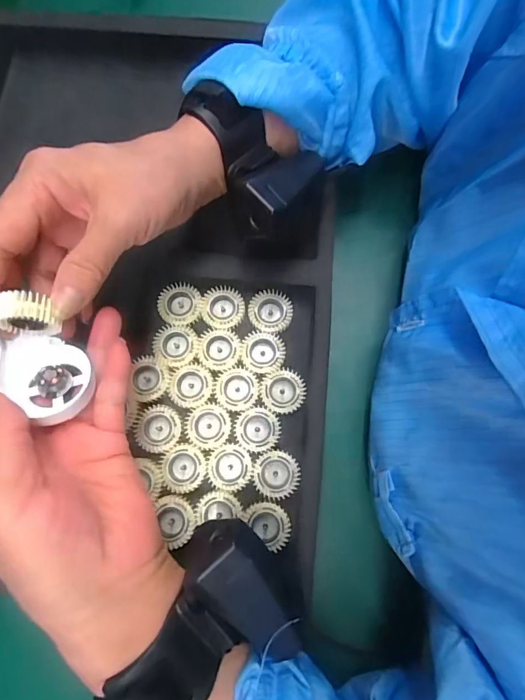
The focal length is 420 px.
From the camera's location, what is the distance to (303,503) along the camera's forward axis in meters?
0.275

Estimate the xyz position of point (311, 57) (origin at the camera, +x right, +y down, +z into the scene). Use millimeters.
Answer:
(30, -179, 257)

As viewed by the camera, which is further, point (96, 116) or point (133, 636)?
point (96, 116)

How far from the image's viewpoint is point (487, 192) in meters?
0.239

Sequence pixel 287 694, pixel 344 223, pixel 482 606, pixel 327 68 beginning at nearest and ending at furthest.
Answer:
pixel 482 606 → pixel 287 694 → pixel 327 68 → pixel 344 223

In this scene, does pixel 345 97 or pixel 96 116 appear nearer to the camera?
pixel 345 97

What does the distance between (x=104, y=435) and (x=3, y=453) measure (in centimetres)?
5.1

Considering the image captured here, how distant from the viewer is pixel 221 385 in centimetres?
29.2

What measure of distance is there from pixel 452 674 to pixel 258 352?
0.203 meters

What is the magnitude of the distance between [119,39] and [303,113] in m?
0.221

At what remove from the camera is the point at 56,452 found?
0.214m

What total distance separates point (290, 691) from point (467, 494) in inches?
4.90

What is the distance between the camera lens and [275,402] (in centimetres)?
28.8

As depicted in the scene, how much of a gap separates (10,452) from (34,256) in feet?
0.380

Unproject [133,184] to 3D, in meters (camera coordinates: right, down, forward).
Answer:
(-0.064, -0.082, 0.209)

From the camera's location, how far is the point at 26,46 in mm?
367

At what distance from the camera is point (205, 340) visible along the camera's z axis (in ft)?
0.984

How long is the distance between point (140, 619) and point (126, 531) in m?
0.037

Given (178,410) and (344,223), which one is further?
(344,223)

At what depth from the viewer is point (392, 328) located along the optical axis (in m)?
0.269

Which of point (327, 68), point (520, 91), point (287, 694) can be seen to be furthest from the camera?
point (327, 68)

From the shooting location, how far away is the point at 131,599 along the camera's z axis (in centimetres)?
18.1

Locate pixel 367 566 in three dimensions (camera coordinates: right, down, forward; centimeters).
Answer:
(7.6, 15.6, 30.0)
